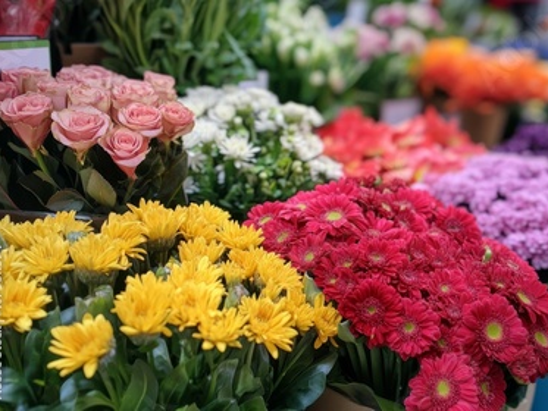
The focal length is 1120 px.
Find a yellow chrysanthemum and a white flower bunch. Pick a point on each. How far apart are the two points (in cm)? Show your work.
Yellow chrysanthemum: pixel (81, 345), depth ≈ 120.2 cm
White flower bunch: pixel (251, 148), depth ≈ 167.9 cm
Offset across the image ≈ 27.5 cm
Depth offset = 167.9 − 120.2 = 47.7 cm
Distance = √(offset across the image² + depth offset²) = √(27.5² + 47.7²) = 55.1 cm
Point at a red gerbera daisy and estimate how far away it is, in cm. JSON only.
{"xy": [495, 329], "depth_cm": 134.8}
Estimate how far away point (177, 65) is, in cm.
182.6
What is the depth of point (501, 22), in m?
3.067
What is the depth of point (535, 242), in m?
1.666
